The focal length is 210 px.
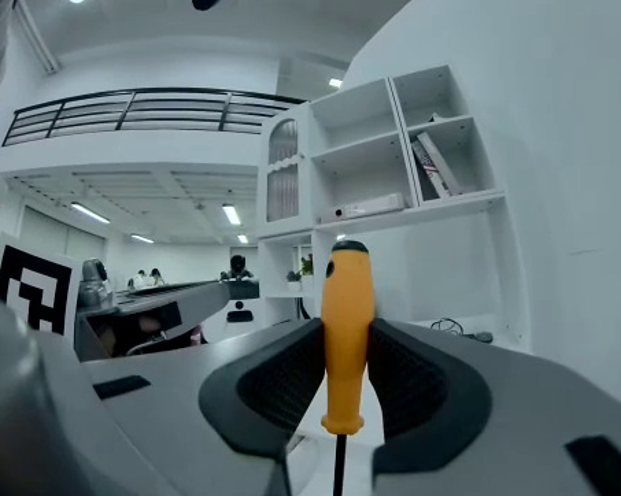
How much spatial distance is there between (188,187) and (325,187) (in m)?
3.127

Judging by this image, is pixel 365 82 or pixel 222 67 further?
pixel 222 67

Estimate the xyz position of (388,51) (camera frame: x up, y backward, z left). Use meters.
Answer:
(1.727, -1.240, -0.612)

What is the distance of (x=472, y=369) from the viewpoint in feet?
0.169

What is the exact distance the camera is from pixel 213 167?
7.550ft

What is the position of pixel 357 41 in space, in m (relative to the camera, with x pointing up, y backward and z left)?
(4.126, -2.873, -0.739)

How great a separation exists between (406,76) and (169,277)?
643.0cm

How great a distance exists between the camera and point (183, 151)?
6.796ft

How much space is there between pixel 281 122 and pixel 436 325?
1.189 metres

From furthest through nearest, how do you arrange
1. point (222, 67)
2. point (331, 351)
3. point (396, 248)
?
point (222, 67) → point (396, 248) → point (331, 351)

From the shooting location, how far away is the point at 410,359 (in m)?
0.072

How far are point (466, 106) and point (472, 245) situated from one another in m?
0.638

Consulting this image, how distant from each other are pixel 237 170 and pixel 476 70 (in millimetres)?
2517

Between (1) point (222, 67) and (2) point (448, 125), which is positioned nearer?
(2) point (448, 125)

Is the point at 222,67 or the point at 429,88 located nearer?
the point at 429,88

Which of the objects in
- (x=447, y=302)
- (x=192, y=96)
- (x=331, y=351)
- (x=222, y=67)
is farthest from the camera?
(x=222, y=67)

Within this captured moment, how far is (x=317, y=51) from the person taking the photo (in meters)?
2.733

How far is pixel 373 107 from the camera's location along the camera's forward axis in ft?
2.831

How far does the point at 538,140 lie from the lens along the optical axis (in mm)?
417

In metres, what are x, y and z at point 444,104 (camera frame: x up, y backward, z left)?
(0.708, -0.730, -0.646)

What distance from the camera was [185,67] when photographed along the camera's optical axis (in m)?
2.387

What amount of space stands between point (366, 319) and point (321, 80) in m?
4.920

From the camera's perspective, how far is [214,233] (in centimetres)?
518.9
